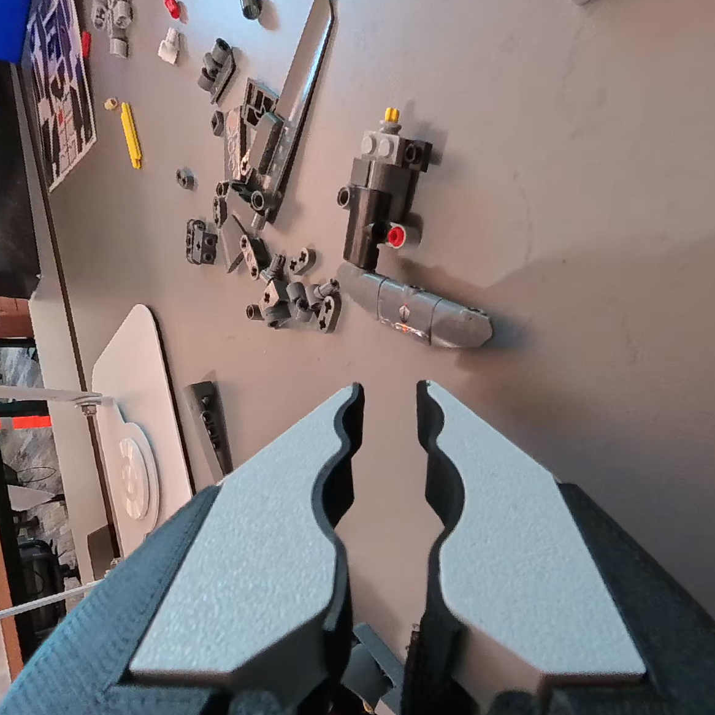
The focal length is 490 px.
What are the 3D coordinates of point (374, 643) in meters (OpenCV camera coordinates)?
(0.008, 0.119, 0.185)

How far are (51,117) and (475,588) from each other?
1.934 ft

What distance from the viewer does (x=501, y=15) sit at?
155 mm

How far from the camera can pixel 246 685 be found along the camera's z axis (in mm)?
57

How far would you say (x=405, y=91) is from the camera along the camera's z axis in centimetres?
18.2

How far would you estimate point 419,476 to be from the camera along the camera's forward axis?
0.566 ft

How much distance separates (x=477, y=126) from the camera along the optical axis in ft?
0.52

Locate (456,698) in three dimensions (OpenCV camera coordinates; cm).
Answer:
(3.7, 12.7, 15.9)

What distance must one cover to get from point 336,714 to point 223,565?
0.464ft

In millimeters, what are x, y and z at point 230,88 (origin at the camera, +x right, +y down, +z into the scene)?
(-59, -123, 270)

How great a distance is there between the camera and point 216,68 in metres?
0.27

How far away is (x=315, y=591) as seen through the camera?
6.9cm

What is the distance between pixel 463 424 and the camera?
4.32 inches

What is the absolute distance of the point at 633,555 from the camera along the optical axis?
72 millimetres
